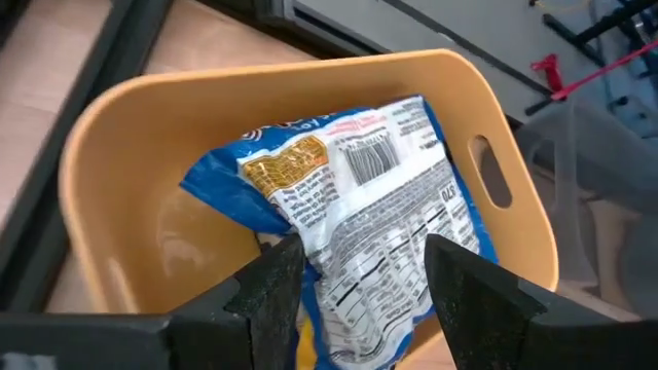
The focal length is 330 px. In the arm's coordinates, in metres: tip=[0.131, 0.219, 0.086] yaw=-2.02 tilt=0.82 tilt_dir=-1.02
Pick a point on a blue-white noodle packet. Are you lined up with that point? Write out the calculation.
Blue-white noodle packet: pixel (380, 206)
Where the gripper would land if lowered straight down: (337, 252)
Offset right in the picture ≈ 0.022 m
Offset up in the picture ≈ 0.021 m
Picture right, in the arm's axes = (cos(yaw), sin(yaw)) = (cos(-2.02), sin(-2.02)) = (-0.434, -0.901)
Picture up, in the arm's axes = (-sin(yaw), cos(yaw)) = (0.901, -0.434)
Move = offset right × picture right + offset up × picture up = 0.022 × (-0.434, -0.901) + 0.021 × (0.901, -0.434) = (0.009, -0.029) m
Target = tip + move = (0.131, 0.219) + (0.009, -0.029) = (0.140, 0.190) m
Length of the move = √(0.009² + (-0.029)²) = 0.030 m
Lined up (within 0.02 m)? 0.030 ≥ 0.02, so no
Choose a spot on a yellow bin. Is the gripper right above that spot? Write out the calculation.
Yellow bin: pixel (103, 134)
Where the gripper would land if lowered straight down: (337, 252)
Offset right in the picture ≈ -0.079 m
Offset up in the picture ≈ 0.031 m
Picture right, in the arm's axes = (cos(yaw), sin(yaw)) = (cos(-2.02), sin(-2.02)) = (-0.434, -0.901)
Picture up, in the arm's axes = (-sin(yaw), cos(yaw)) = (0.901, -0.434)
Move = offset right × picture right + offset up × picture up = -0.079 × (-0.434, -0.901) + 0.031 × (0.901, -0.434) = (0.062, 0.058) m
Target = tip + move = (0.131, 0.219) + (0.062, 0.058) = (0.193, 0.277) m
Length of the move = √(0.062² + 0.058²) = 0.085 m
Lined up (within 0.02 m)? 0.085 ≥ 0.02, so no
